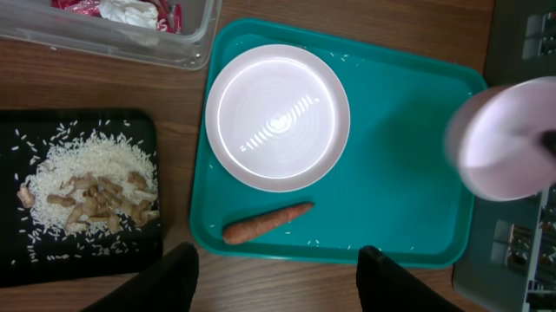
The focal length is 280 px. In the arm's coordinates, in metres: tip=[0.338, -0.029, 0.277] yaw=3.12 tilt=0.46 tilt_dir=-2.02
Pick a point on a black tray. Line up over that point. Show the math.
Black tray: pixel (36, 122)
Going straight down, the gripper lands at: (235, 175)
Error right in the picture ~ -0.227 m
Error up in the picture ~ 0.063 m
Picture right, in the arm's axes = (cos(yaw), sin(yaw)) = (cos(3.12), sin(3.12)) = (-1.000, 0.022)
Picture up, in the arm's axes = (-sin(yaw), cos(yaw)) = (-0.022, -1.000)
Move = error right * picture right + error up * picture up = -0.227 * (-1.000, 0.022) + 0.063 * (-0.022, -1.000) = (0.226, -0.068) m
Goal = tip + move = (0.338, -0.029) + (0.226, -0.068) = (0.564, -0.097) m
Length of the move = sqrt(0.226**2 + (-0.068)**2) = 0.236 m
Already lined up (within 0.02 m)? 0.236 >= 0.02, so no
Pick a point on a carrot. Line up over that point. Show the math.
Carrot: pixel (244, 230)
Going straight down, the gripper lands at: (235, 175)
Error right in the picture ~ 0.011 m
Error up in the picture ~ -0.070 m
Picture right, in the arm's axes = (cos(yaw), sin(yaw)) = (cos(3.12), sin(3.12)) = (-1.000, 0.022)
Picture up, in the arm's axes = (-sin(yaw), cos(yaw)) = (-0.022, -1.000)
Move = error right * picture right + error up * picture up = 0.011 * (-1.000, 0.022) + (-0.070) * (-0.022, -1.000) = (-0.009, 0.070) m
Goal = tip + move = (0.338, -0.029) + (-0.009, 0.070) = (0.329, 0.041) m
Length of the move = sqrt((-0.009)**2 + 0.070**2) = 0.071 m
Already lined up (within 0.02 m)? 0.071 >= 0.02, so no
